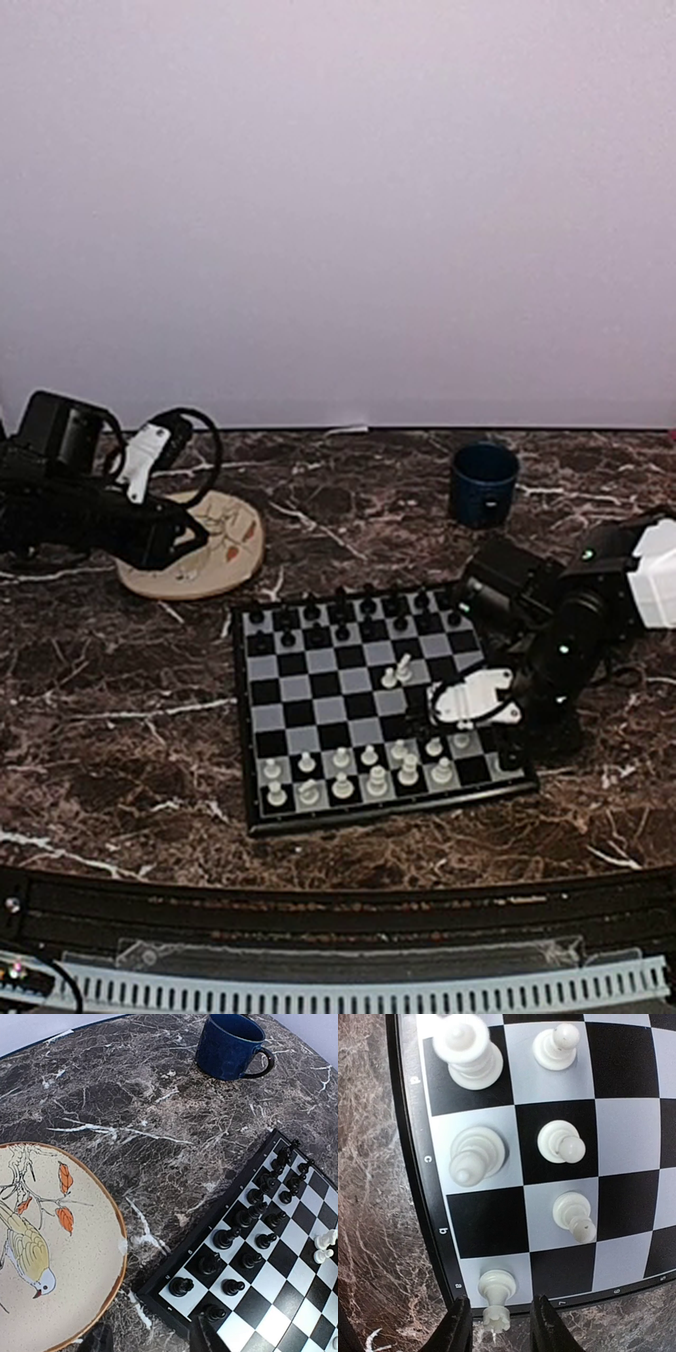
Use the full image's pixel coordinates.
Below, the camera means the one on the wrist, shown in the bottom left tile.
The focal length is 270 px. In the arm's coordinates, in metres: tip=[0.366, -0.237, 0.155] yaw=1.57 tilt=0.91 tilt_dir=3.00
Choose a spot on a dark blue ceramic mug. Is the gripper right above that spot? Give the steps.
Dark blue ceramic mug: pixel (229, 1044)
Where the gripper would land: (122, 1323)
Offset right in the image ≈ 0.126 m
Offset up in the image ≈ 0.324 m
Image right, in the arm's axes = (cos(yaw), sin(yaw)) = (cos(1.57), sin(1.57)) = (0.001, 1.000)
Image up, in the arm's axes = (-sin(yaw), cos(yaw)) = (-1.000, 0.001)
Move = offset right · image right + offset up · image up = 0.126 · (0.001, 1.000) + 0.324 · (-1.000, 0.001) = (-0.324, 0.126) m
Goal = tip + move = (0.366, -0.237) + (-0.324, 0.126) = (0.042, -0.111) m
Length of the move = √((-0.324)² + 0.126²) = 0.348 m
Lined up (within 0.02 m)? 0.348 ≥ 0.02, so no
